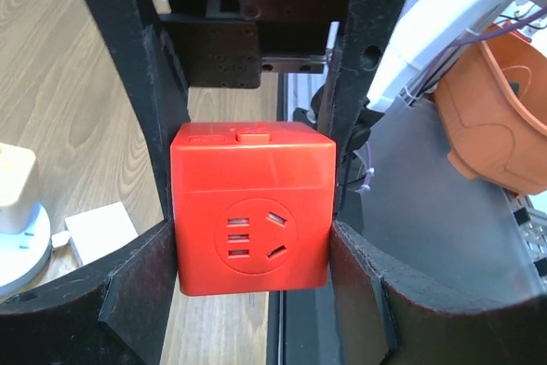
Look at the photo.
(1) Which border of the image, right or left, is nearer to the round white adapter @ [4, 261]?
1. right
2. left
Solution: 2
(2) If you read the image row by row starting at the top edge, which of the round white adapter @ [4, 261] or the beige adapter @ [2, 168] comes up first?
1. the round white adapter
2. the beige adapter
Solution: 2
